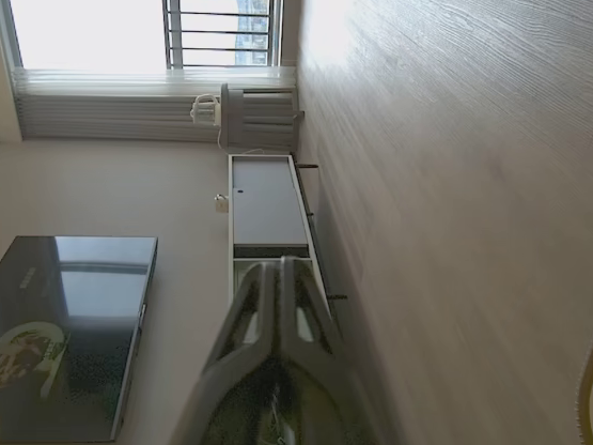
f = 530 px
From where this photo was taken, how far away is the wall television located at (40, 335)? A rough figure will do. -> Looks like 208 cm.
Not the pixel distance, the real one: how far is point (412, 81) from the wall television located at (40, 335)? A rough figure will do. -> Estimated: 170 cm.
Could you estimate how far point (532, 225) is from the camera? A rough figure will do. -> Point (532, 225) sits about 89 cm away.
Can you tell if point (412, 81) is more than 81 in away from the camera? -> no
